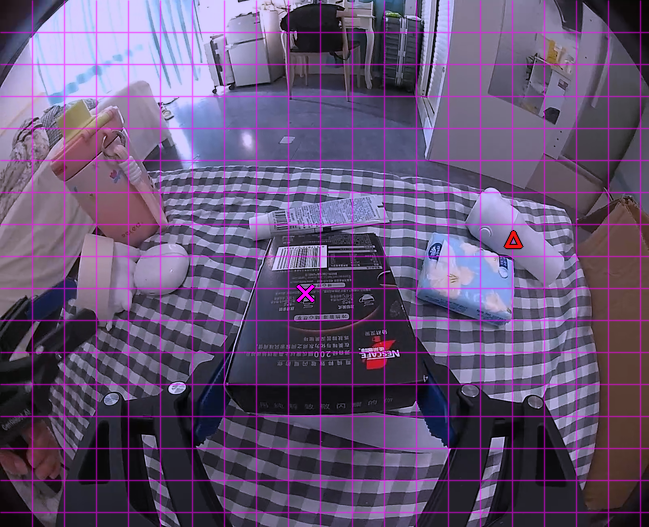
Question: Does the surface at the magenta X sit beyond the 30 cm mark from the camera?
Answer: no

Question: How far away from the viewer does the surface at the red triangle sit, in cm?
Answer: 15.9 cm

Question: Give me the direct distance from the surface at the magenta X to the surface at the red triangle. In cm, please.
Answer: 17.0 cm

